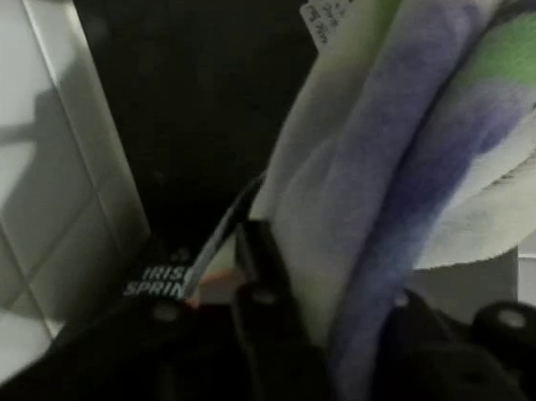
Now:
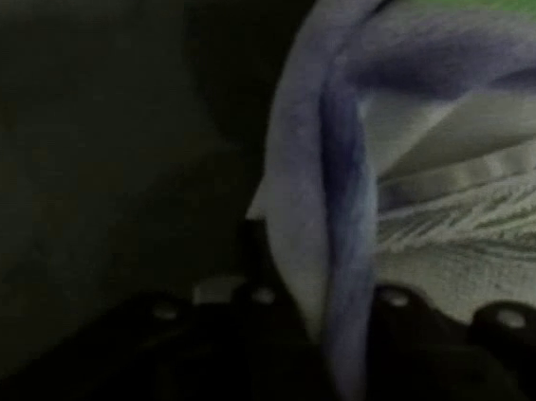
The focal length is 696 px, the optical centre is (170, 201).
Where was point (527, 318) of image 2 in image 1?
on the gripper
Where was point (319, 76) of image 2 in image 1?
moved
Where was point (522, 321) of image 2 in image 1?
on the gripper
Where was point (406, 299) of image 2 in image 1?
on the gripper
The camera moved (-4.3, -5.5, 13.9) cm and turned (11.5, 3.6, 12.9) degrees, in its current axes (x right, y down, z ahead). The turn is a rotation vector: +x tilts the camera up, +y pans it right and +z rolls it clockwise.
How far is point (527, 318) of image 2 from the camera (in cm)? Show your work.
In image 1: it moves with the camera, so can't triangulate
Depth by eye ≈ 12.0 cm
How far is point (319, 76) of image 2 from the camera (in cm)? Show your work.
In image 1: it moved, so can't triangulate
Depth by eye ≈ 13.5 cm
